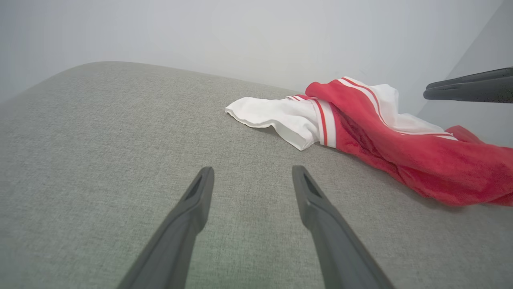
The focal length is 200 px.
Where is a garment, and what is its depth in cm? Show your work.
Pixel: (360, 133)
Edge pixels: (366, 163), (394, 88)
Size in the image = √((394 - 366)² + (163 - 88)²) = 80 px
Physical size ≈ 9.4 cm
Distance from the camera = focal length · physical size / size in the image = 200 · 9.4 / 80 = 23.5 cm
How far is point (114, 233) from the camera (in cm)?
14.0
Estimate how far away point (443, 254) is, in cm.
16.8
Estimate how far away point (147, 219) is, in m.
0.15
